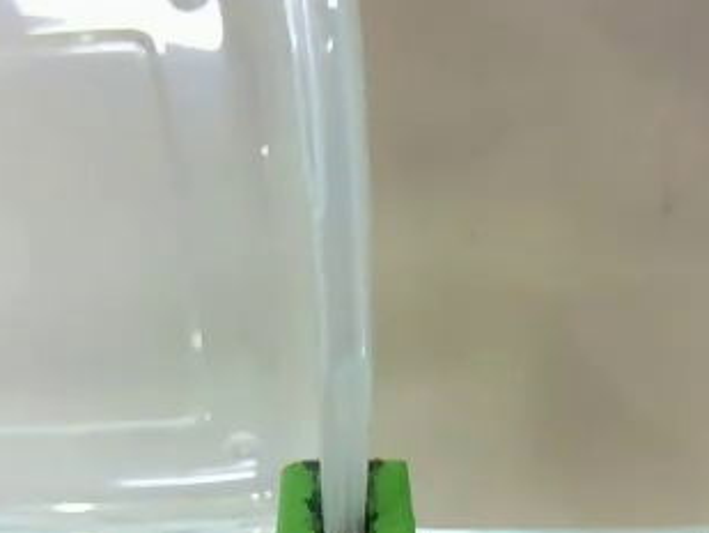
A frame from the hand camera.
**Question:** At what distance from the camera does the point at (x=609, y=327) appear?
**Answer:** 14.1 inches.

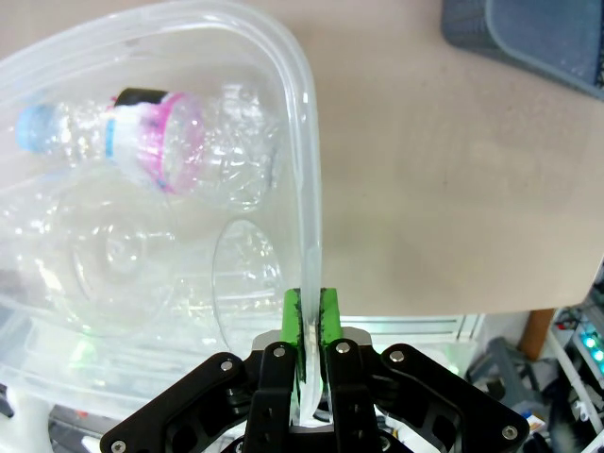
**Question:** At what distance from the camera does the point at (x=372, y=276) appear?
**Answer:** 15.0 inches.

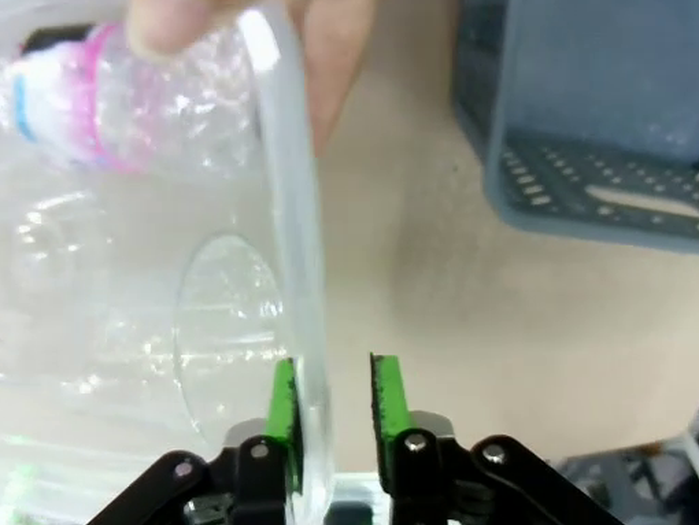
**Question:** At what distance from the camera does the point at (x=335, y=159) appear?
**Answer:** 11.9 inches.

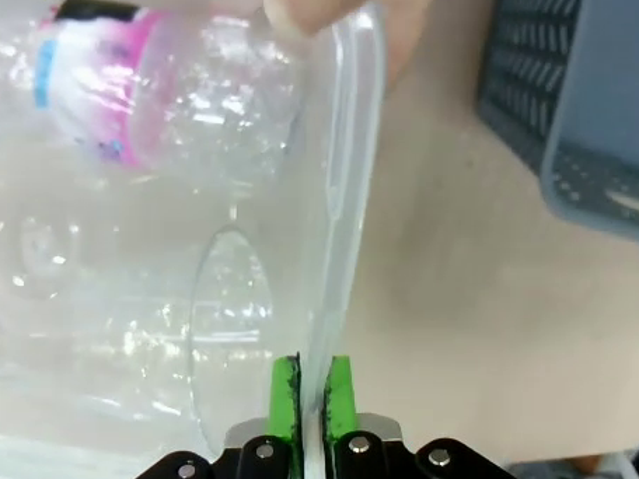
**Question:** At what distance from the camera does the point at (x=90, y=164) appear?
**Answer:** 11.0 inches.

